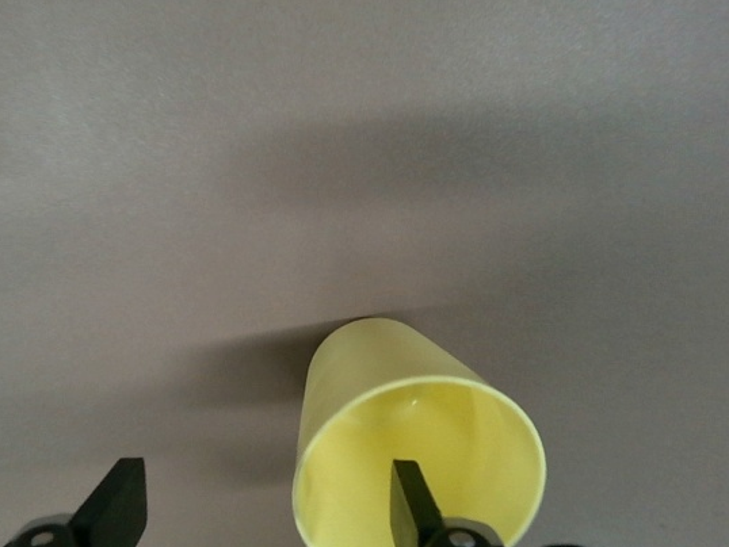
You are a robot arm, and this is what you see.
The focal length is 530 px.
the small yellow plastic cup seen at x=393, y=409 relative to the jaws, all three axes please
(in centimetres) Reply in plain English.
5.2 cm to the right, 0.7 cm up and 7.3 cm forward, relative to the hand.
